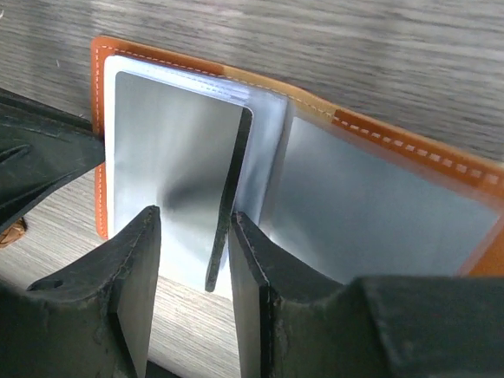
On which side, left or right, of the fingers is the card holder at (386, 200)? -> right
